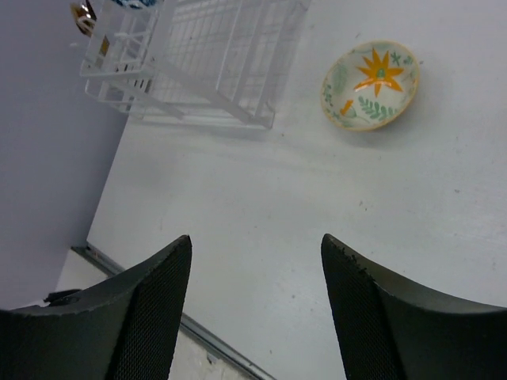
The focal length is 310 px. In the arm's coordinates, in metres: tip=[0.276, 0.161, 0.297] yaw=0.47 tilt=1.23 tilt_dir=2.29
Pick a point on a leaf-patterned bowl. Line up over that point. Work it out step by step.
Leaf-patterned bowl: pixel (370, 85)
Spot straight below the gripper: (393, 262)
Gap right in the picture ~ 0.000 m
Gap up in the picture ~ 0.238 m
Picture right, in the arm's axes = (cos(yaw), sin(yaw)) = (cos(0.47), sin(0.47)) = (0.892, 0.453)
Picture up, in the arm's axes = (-sin(yaw), cos(yaw)) = (-0.453, 0.892)
Move = gap right * picture right + gap up * picture up = 0.000 * (0.892, 0.453) + 0.238 * (-0.453, 0.892) = (-0.108, 0.212) m
New position = tip + move = (0.276, 0.161) + (-0.108, 0.212) = (0.168, 0.373) m
Distance to move = sqrt((-0.108)**2 + 0.212**2) = 0.238 m
Already lined up (within 0.02 m)? 0.238 >= 0.02, so no
